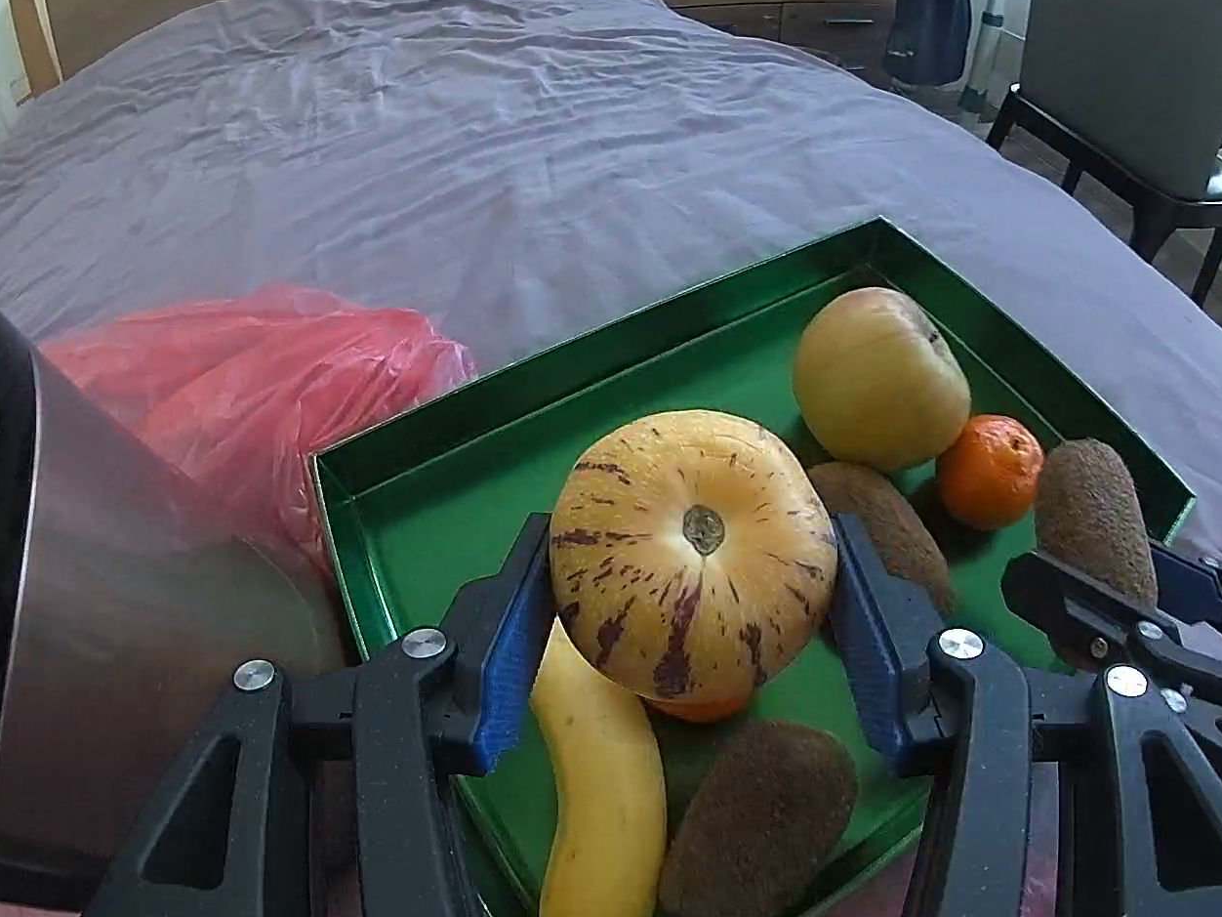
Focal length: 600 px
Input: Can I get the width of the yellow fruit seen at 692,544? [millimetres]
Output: 48
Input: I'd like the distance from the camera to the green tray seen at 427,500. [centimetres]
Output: 22
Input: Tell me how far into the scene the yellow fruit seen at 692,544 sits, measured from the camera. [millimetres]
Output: 93
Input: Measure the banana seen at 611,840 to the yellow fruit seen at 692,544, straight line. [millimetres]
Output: 105
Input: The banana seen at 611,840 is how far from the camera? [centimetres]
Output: 12
